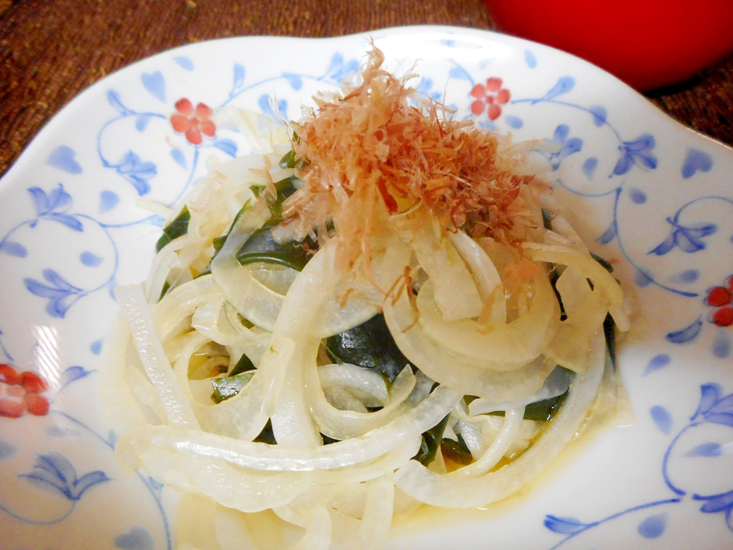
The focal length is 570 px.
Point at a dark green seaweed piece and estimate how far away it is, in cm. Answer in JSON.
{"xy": [368, 347], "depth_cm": 11.0}
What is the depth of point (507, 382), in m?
0.106
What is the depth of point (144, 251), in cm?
14.5
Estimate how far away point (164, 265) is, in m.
0.131
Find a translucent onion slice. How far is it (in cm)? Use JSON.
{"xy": [294, 454], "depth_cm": 10.4}
